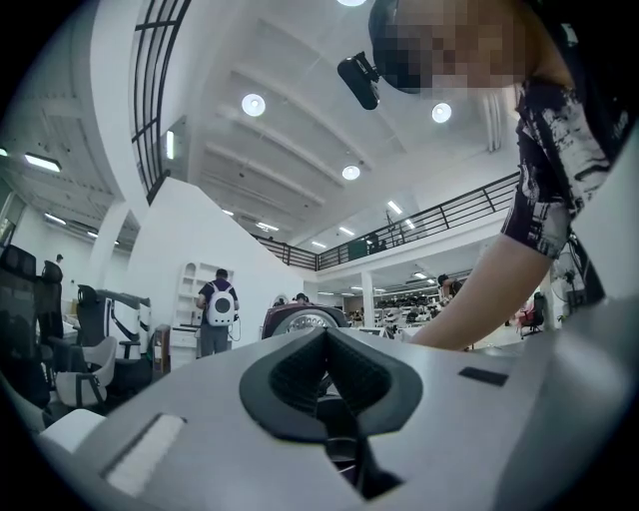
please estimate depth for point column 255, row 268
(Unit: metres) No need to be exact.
roughly 3.3 meters

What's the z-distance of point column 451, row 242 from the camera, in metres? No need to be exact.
roughly 3.0 meters

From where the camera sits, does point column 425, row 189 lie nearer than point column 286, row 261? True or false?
true

